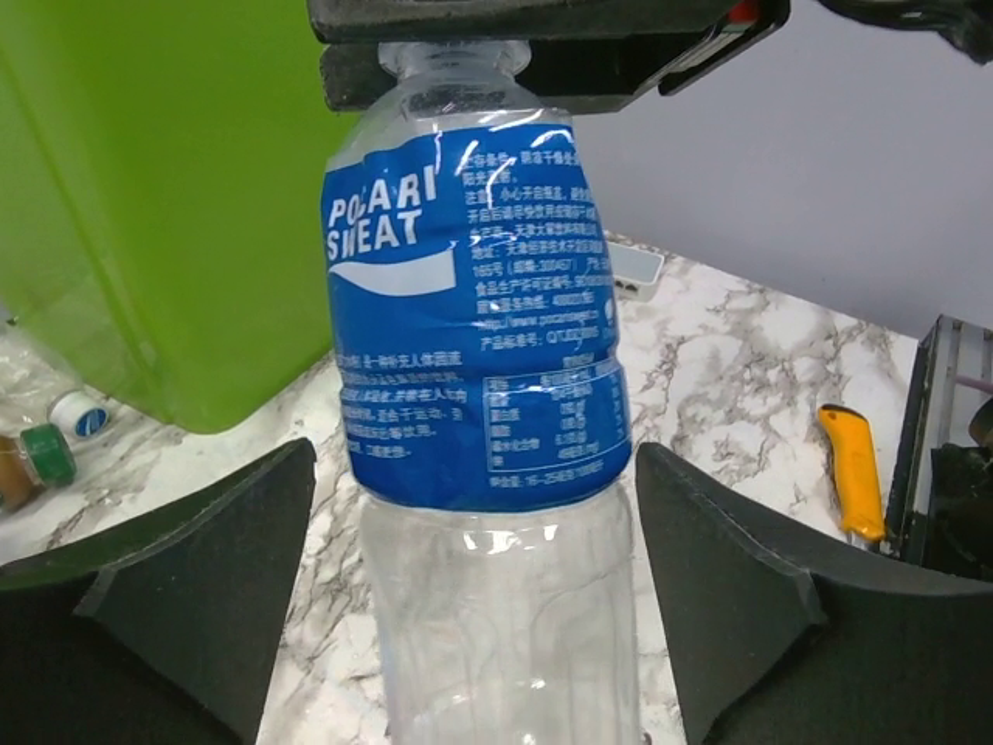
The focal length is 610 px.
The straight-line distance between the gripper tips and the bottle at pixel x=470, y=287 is 2.2 inches.
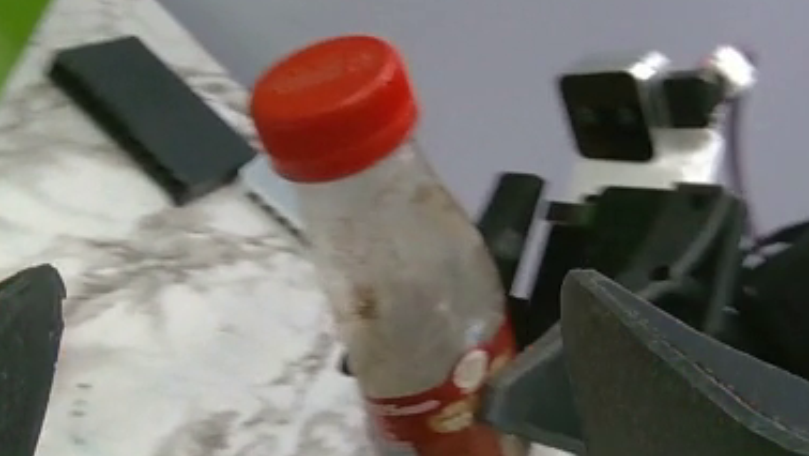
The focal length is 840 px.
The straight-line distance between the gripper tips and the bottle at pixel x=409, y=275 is 2.9 inches.
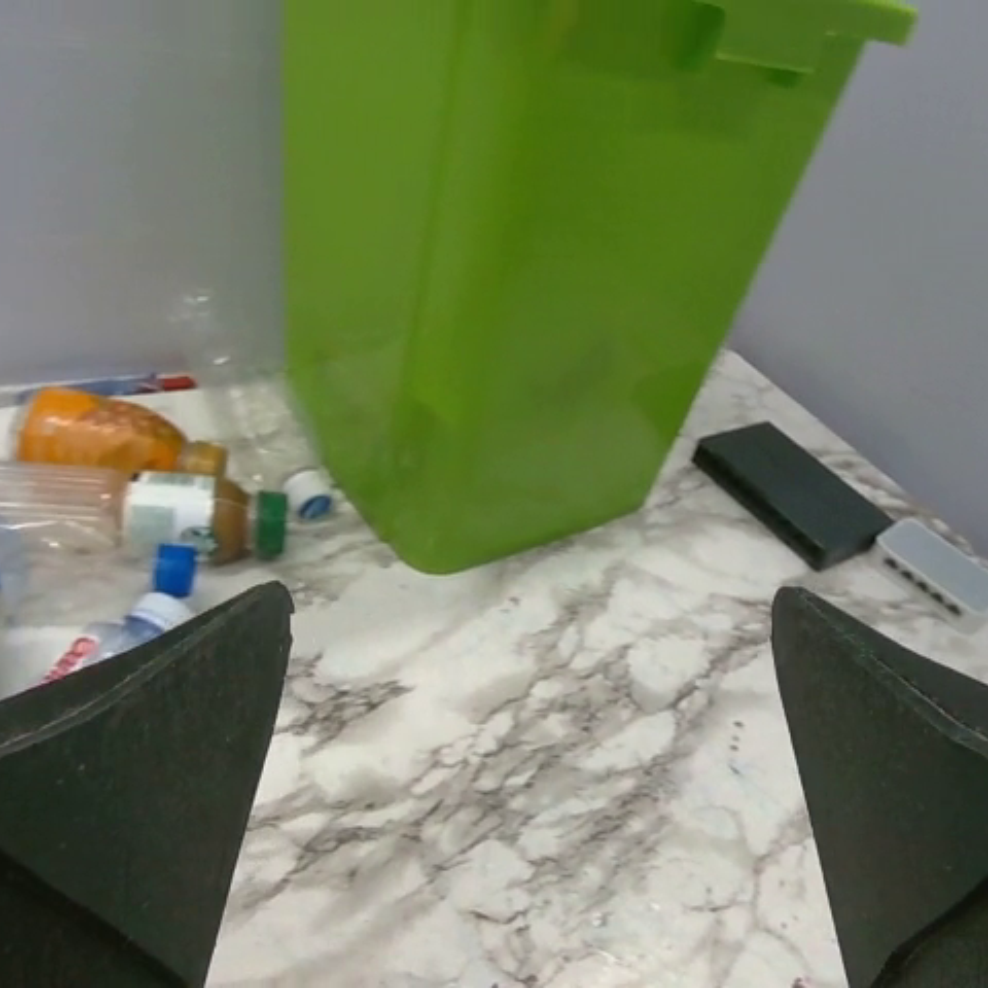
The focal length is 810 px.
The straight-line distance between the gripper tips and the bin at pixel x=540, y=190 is 11.3 inches.
